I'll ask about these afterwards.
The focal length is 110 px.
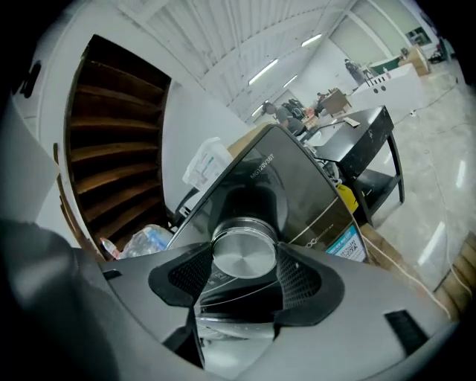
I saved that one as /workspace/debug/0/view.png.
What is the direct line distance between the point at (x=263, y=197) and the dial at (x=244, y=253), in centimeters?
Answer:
5.0 cm
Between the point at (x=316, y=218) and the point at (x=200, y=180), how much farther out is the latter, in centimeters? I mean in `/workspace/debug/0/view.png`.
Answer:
21.8 cm
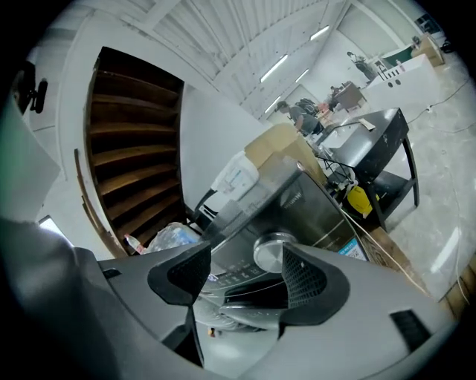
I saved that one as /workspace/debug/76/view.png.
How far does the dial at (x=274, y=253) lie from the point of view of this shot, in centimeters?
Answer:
13.0 cm
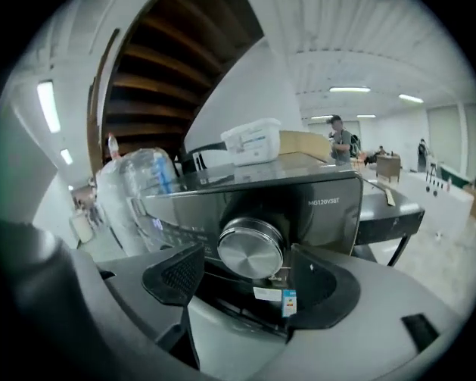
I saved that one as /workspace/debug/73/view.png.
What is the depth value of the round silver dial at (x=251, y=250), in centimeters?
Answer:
9.0 cm
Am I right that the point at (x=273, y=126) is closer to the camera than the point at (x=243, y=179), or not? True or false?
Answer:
false
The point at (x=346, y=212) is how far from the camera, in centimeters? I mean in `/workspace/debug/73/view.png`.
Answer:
7.0 cm
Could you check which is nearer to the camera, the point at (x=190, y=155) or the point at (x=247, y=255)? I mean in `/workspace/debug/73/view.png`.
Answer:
the point at (x=247, y=255)
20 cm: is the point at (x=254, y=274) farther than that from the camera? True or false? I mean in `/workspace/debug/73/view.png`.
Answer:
false
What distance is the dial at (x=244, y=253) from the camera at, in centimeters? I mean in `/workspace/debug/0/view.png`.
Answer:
8.6 cm
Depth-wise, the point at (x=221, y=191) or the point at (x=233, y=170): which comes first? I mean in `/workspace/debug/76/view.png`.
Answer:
the point at (x=233, y=170)
